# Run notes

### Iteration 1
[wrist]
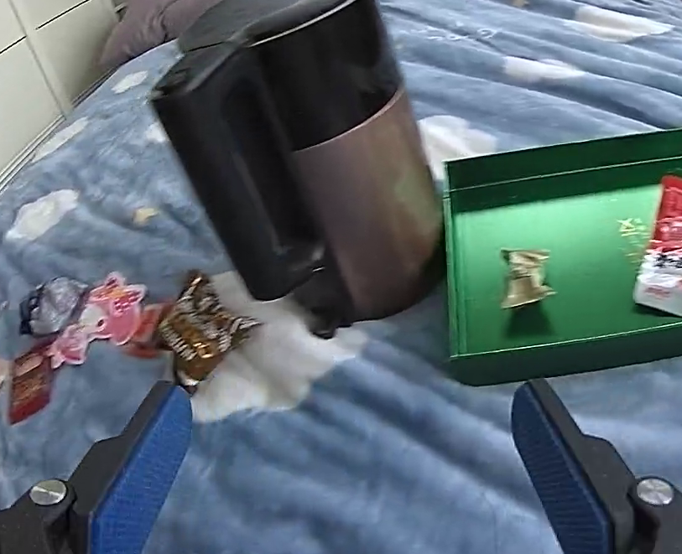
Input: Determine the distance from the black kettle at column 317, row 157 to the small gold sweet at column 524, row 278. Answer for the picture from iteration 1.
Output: About 6.5 in apart.
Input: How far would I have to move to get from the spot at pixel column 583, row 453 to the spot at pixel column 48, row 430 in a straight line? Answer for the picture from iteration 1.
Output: 17.5 in or so.

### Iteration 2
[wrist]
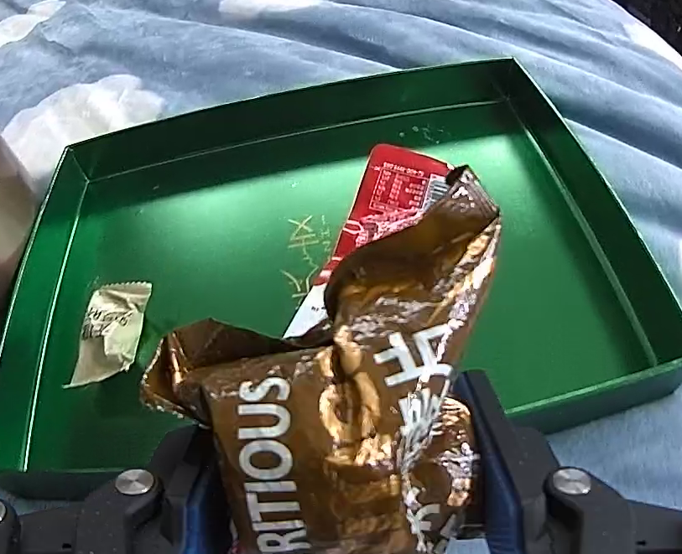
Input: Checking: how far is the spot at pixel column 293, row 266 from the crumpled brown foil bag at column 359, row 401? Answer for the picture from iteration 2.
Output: Around 7.2 in, point to point.

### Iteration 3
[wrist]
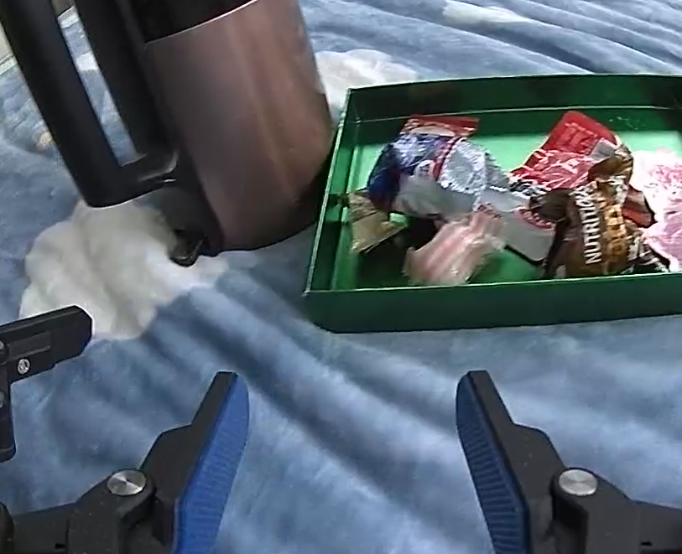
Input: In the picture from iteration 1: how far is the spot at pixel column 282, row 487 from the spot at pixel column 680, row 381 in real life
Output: About 10.1 in.
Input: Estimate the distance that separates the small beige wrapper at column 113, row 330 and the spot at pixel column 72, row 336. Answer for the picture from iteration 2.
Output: About 1.9 in apart.
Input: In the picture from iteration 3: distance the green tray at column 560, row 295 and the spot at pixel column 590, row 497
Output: 7.3 in or so.
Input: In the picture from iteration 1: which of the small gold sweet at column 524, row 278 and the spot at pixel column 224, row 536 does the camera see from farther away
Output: The small gold sweet at column 524, row 278 is the farther one.
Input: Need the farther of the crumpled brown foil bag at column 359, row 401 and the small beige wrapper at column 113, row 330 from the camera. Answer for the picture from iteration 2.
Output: It would be the small beige wrapper.
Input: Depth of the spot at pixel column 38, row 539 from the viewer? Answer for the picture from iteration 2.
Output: Estimated at 2.6 in.
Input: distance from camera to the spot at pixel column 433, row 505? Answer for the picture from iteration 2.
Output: That's 3.1 in.
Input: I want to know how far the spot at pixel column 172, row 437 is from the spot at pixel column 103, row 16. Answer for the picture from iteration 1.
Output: That's roughly 82.9 in.
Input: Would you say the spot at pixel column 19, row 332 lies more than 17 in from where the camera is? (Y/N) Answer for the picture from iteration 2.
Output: N
